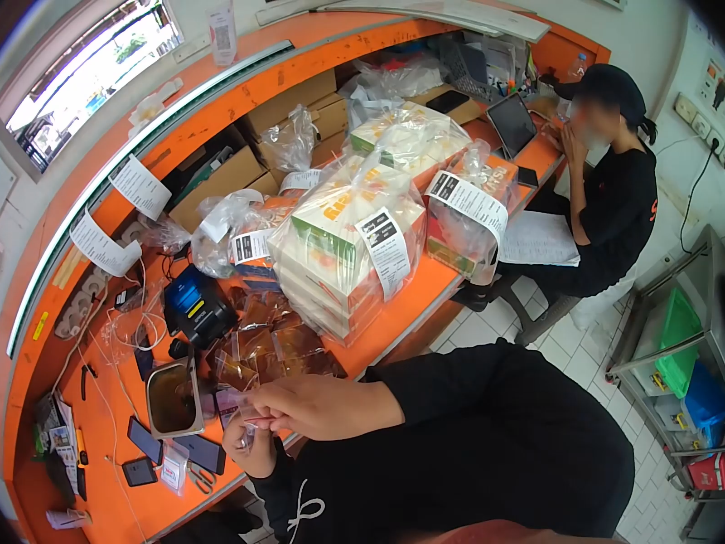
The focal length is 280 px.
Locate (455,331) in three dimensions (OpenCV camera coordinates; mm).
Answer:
(451, 285, 1276)

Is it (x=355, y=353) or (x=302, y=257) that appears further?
(x=355, y=353)

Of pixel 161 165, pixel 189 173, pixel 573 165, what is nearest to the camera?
pixel 161 165

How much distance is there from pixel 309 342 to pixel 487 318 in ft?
3.495

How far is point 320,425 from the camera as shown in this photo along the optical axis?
0.220 metres

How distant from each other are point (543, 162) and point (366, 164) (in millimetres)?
641

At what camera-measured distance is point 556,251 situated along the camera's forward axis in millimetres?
683

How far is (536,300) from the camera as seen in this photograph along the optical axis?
1300 mm

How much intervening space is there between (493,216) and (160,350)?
32.31 inches

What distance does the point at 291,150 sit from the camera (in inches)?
23.87

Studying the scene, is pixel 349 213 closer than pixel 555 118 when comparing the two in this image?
Yes

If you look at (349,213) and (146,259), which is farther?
(146,259)

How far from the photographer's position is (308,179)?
629 mm

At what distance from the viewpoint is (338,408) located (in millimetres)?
231

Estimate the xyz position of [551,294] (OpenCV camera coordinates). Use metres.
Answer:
(0.693, 0.075, 0.847)

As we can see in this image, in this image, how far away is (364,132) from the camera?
1.547 feet

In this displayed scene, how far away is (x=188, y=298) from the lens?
543mm

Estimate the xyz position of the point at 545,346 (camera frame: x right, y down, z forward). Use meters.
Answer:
(0.942, 0.372, 1.171)

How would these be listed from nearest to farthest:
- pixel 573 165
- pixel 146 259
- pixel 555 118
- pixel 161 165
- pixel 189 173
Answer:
pixel 161 165 < pixel 189 173 < pixel 573 165 < pixel 146 259 < pixel 555 118

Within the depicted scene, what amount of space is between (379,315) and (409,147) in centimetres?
32.6

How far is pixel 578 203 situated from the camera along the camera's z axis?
578 millimetres

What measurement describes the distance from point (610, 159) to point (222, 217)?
39.45 inches

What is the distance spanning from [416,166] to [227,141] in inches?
17.33
